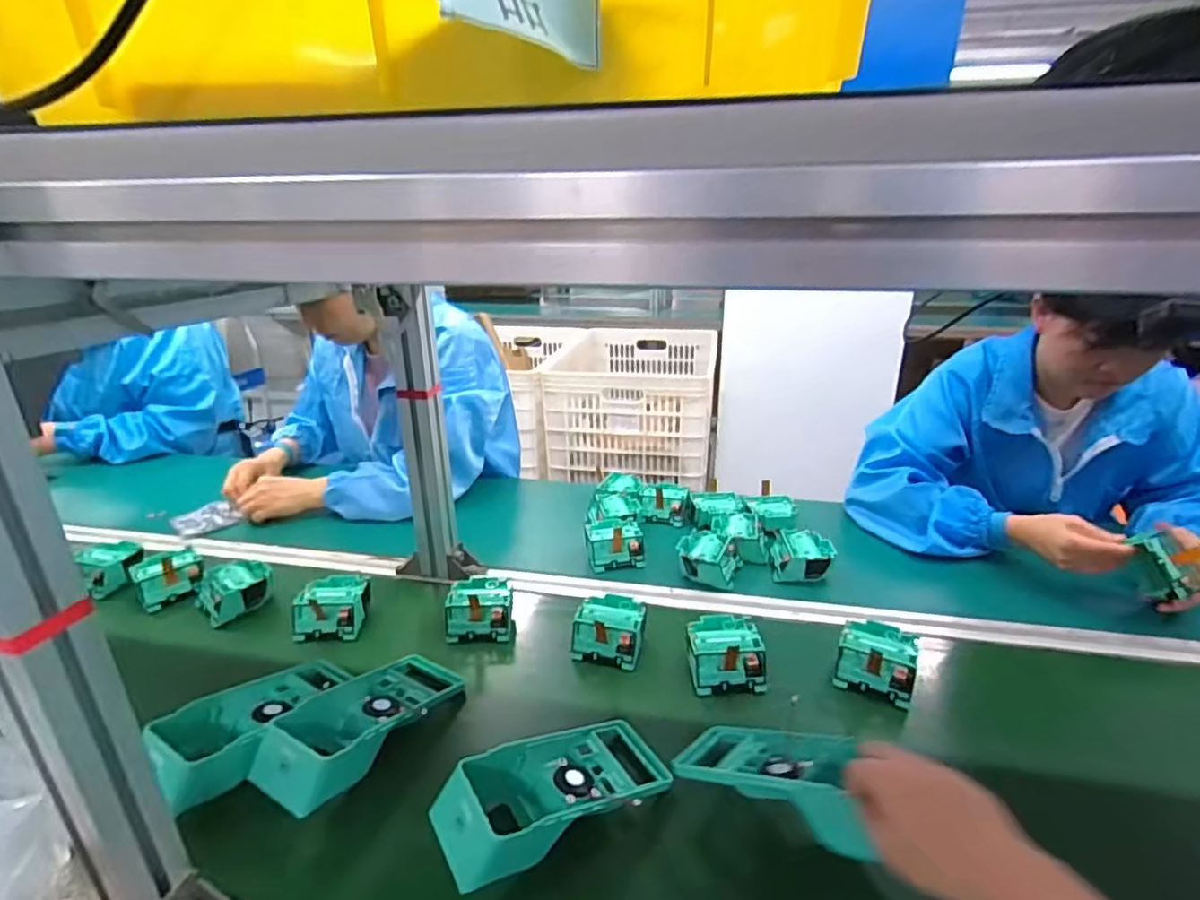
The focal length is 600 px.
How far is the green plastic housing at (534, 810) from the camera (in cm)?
49.6
